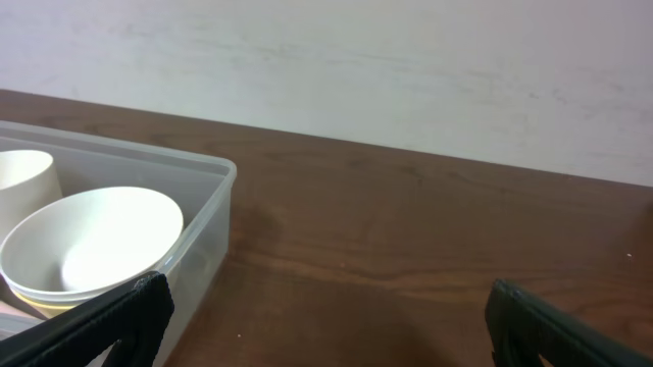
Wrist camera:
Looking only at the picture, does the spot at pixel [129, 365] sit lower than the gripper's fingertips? yes
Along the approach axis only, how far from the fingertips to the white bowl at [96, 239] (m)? 0.156 m
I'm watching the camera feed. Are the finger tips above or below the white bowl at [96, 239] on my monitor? below
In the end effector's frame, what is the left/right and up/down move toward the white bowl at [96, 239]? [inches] 7.5 in to the left; 3.4 in down
